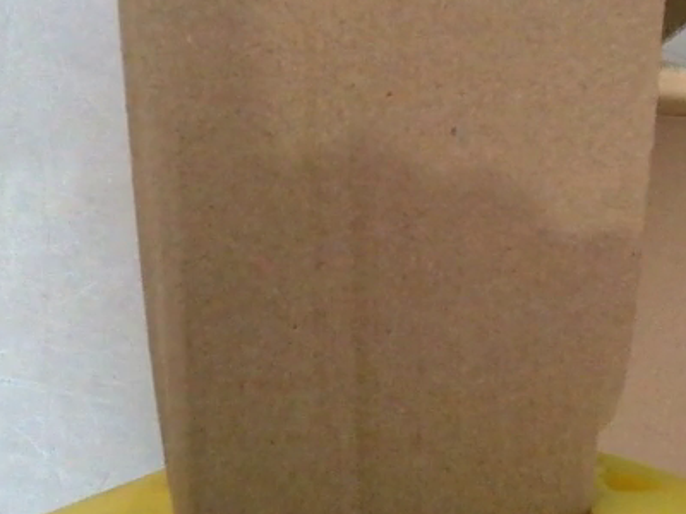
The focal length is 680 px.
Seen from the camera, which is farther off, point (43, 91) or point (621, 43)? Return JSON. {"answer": "point (43, 91)"}
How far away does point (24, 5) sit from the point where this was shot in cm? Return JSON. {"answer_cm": 19.3}
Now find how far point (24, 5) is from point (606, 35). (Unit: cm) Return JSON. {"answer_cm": 18.2}
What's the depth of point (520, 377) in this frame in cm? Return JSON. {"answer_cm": 6.3}
